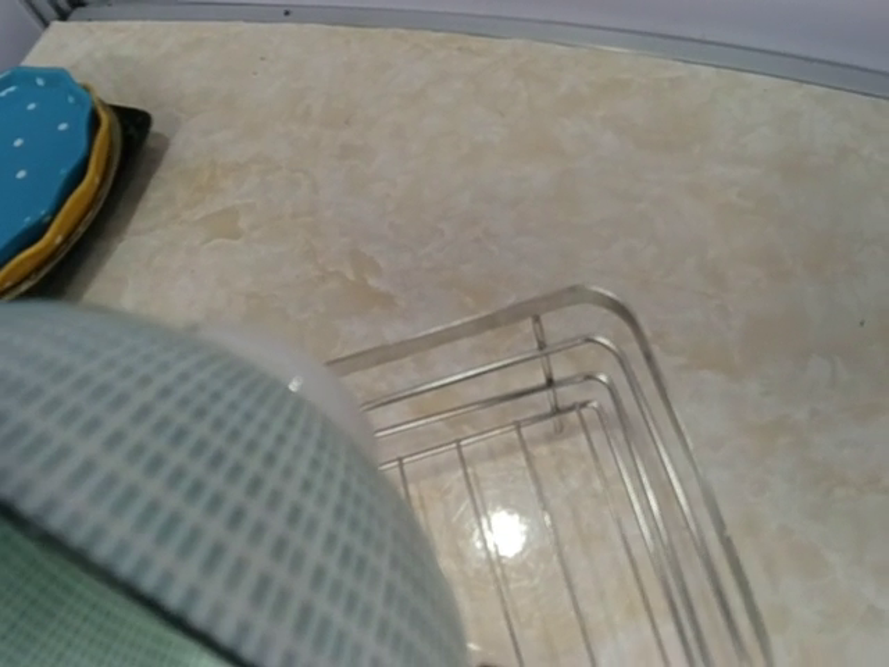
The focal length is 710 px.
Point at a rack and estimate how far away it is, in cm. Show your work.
Position in the image: (538, 457)
Endpoints: (440, 559), (691, 453)
Apparent size = √((691 − 440)² + (559 − 453)²) = 272 px
Physical size ≈ 13.5 cm
Distance from the camera = focal length × physical size / apparent size = 710 × 13.5 / 272 = 35.2 cm
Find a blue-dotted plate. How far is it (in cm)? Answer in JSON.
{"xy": [45, 107], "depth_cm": 48.1}
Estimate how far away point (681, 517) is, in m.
0.33
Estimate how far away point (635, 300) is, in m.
0.38
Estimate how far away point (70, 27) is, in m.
0.62
